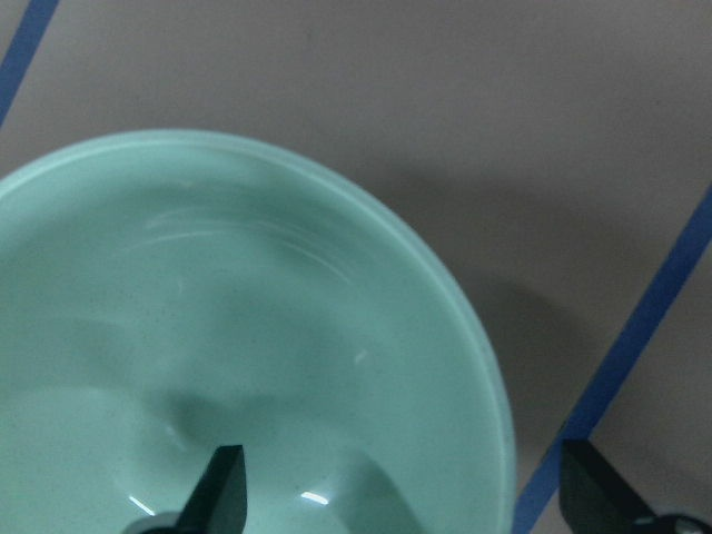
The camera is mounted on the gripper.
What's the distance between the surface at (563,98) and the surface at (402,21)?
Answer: 5.9 cm
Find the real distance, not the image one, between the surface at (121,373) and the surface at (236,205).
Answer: 7.0 cm
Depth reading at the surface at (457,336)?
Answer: 13.2 cm
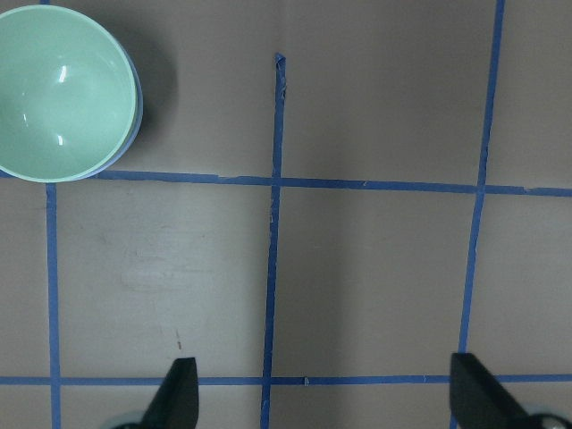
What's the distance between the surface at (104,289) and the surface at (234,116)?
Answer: 24.0 cm
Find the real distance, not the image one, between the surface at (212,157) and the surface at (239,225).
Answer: 8.1 cm
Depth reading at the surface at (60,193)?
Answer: 44.4 cm
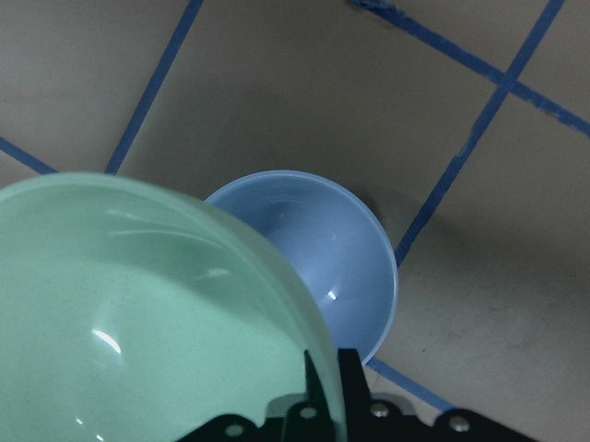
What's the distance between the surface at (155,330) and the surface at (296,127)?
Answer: 20.6 cm
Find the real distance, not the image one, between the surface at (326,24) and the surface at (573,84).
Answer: 19.0 cm
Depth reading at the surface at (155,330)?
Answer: 18.3 cm
